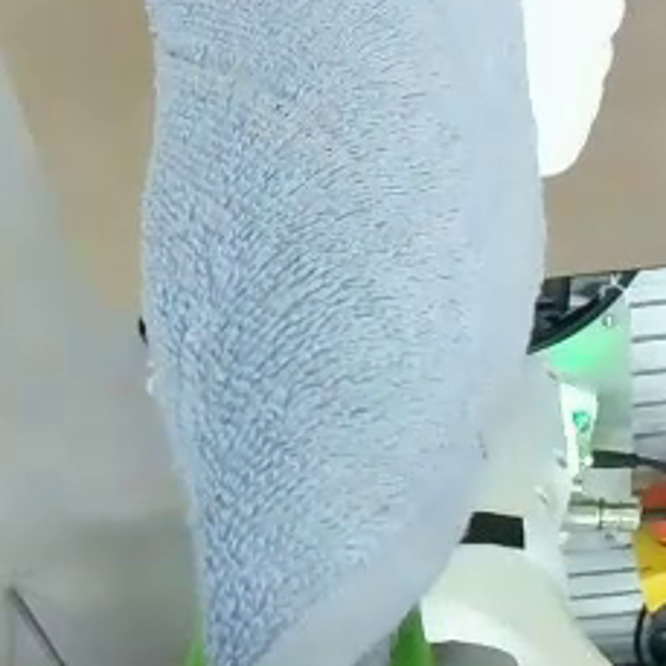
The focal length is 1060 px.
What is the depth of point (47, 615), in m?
2.134
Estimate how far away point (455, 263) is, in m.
0.133
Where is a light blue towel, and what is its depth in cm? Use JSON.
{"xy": [341, 184], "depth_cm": 13.5}
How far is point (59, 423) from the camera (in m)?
1.807
